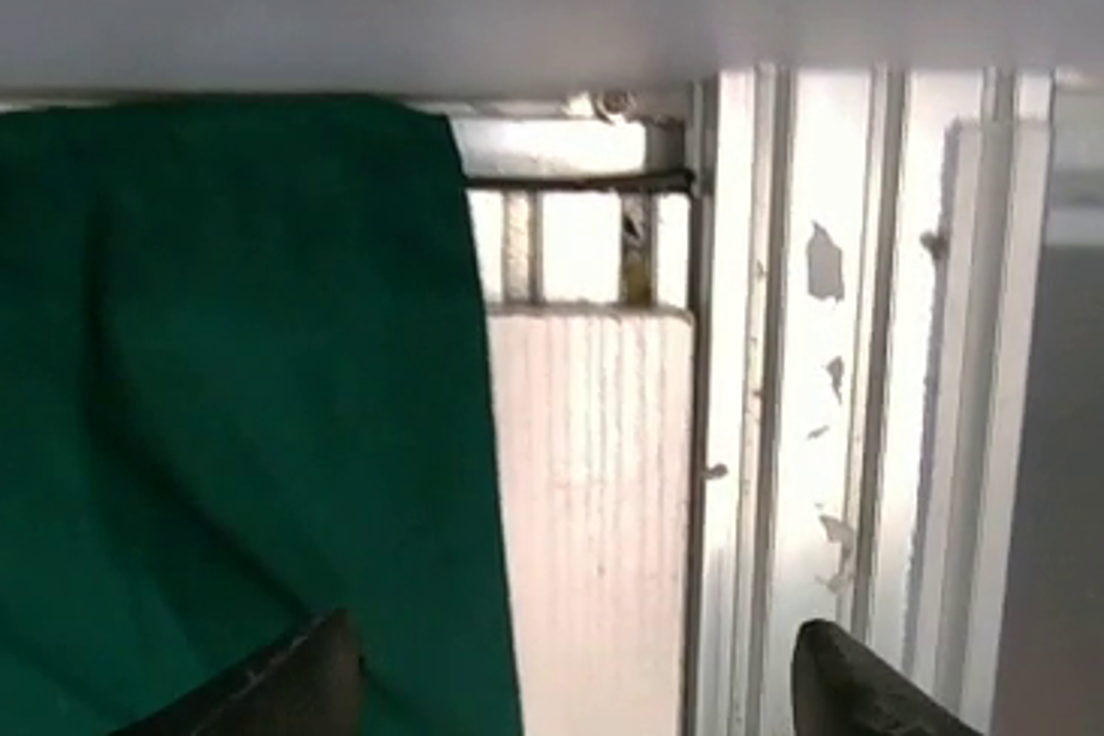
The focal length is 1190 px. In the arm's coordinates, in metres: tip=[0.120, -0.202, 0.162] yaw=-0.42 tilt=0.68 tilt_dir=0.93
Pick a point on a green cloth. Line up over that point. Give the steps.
Green cloth: at (55, 402)
Going straight down, the gripper lands at: (489, 444)
Offset right in the image ≈ -0.105 m
Offset up in the image ≈ 0.011 m
Image right, in the arm's axes = (cos(yaw), sin(yaw)) = (cos(-0.42), sin(-0.42)) = (0.913, -0.408)
Image up, in the arm's axes = (-sin(yaw), cos(yaw)) = (0.408, 0.913)
Move = offset right · image right + offset up · image up = -0.105 · (0.913, -0.408) + 0.011 · (0.408, 0.913) = (-0.091, 0.053) m
New position = tip + move = (0.120, -0.202) + (-0.091, 0.053) = (0.029, -0.149) m
Distance to move = √((-0.091)² + 0.053²) = 0.105 m
Lined up already (within 0.02 m)? 0.105 ≥ 0.02, so no
